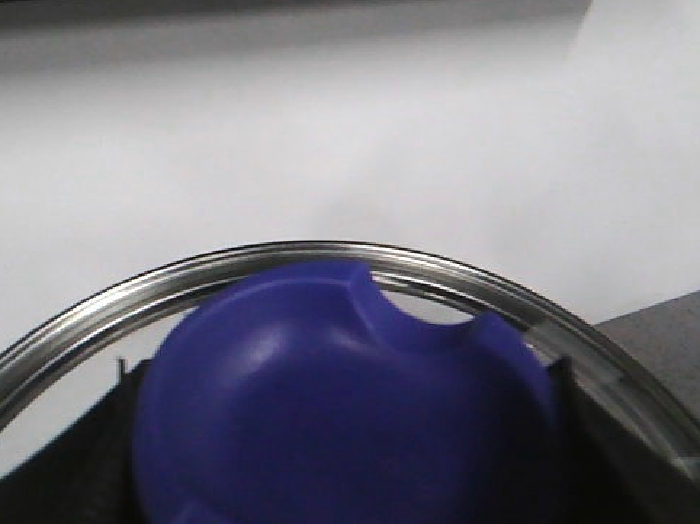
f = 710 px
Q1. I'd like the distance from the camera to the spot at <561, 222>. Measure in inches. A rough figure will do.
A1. About 20 in from the camera.

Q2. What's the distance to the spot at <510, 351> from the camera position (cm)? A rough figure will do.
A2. Close to 10 cm.

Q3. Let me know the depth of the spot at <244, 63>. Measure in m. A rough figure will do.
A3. It's about 0.36 m away.

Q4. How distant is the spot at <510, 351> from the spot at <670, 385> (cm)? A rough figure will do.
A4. approx 48 cm

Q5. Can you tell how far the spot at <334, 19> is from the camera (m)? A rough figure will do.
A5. Close to 0.37 m.

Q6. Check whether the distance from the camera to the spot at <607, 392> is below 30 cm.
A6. yes

